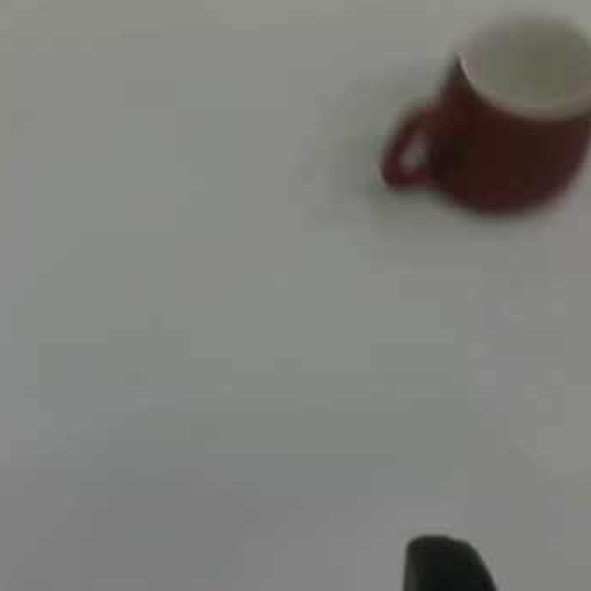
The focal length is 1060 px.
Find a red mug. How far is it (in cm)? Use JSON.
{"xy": [506, 132], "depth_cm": 55.3}
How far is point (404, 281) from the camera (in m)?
0.596
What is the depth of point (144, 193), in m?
0.625
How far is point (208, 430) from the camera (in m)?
0.547
